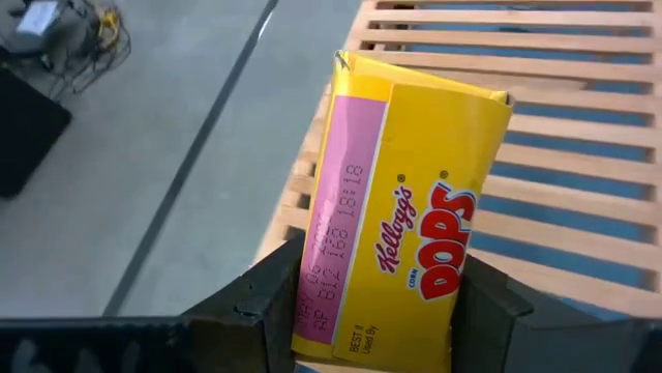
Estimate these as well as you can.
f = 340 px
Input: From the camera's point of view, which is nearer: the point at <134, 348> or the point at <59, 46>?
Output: The point at <134, 348>
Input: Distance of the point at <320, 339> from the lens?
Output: 78 millimeters
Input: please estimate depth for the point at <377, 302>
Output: 77 millimeters
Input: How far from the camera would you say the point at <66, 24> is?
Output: 2505 millimeters
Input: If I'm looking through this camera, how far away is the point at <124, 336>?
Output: 35 millimeters
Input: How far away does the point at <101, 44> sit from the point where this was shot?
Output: 2321 millimeters
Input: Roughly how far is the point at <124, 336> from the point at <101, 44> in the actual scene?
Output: 2977 millimeters
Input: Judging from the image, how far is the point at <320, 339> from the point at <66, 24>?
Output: 3404 millimeters
